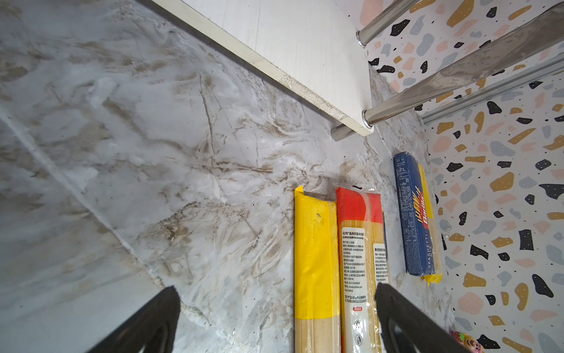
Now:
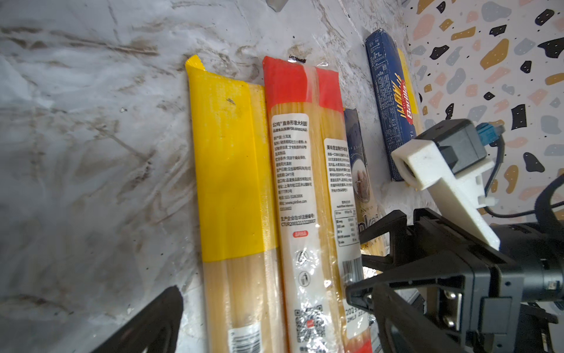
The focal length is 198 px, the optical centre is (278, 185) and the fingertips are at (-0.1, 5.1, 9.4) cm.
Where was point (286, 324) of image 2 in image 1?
out of view
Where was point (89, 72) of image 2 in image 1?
[242, 183]
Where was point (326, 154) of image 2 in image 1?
[374, 254]
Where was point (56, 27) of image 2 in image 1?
[235, 160]
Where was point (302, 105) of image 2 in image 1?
[361, 222]
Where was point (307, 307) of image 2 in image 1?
out of view
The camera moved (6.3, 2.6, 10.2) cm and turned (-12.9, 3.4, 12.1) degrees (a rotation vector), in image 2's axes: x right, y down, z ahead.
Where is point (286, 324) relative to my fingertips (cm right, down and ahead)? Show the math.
Same point in image 1: out of view, so can't triangulate
Depth ≈ 16.1 cm
Right of the camera ≈ 0.6 cm
Down from the camera ≈ 10.5 cm
Offset = (right, down, depth) - fingertips = (0.6, 10.5, 16.1) - (-0.1, 5.1, 9.4) = (0.7, 5.4, 6.7) cm
If I closed now, would that point be between the fingertips? no
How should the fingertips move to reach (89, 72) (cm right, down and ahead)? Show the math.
Same point in image 1: (242, 183)
Lens distortion: small
With the camera's turn undone = (242, 183) rotated by (12.9, -3.4, -12.1) degrees = (224, 147)
Disparity in x = 224 - 89 = 135 px
Pixels from centre = 224 - 278 = -54 px
Depth = (focal length * move right - pixels from centre * move ahead) / disparity = (198 * 6.3 - (-54) * 10.2) / 135 = (1247.4 - (-550.8)) / 135 = 1798.2 / 135 = 13.3 cm
Right of the camera ≈ -12.7 cm
Down from the camera ≈ -7.1 cm
Offset = (right, down, depth) - fingertips = (-12.7, -7.1, 13.3) - (-0.1, 5.1, 9.4) = (-12.6, -12.2, 3.9) cm
If I closed now, would that point be between the fingertips? no
